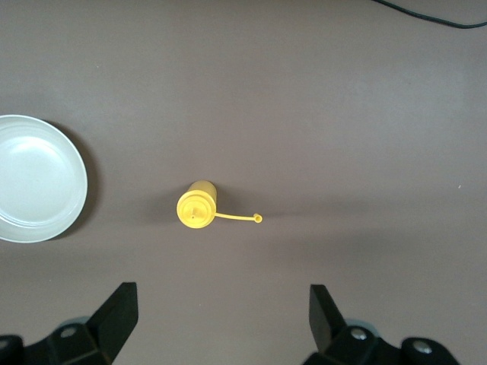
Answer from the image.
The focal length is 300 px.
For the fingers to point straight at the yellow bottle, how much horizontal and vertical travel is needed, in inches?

left: 1.8; up: 0.5

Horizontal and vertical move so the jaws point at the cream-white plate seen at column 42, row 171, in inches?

left: 12.2; up: 1.7

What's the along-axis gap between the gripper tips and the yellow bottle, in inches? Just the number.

7.4

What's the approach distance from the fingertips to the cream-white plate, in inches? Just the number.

12.3

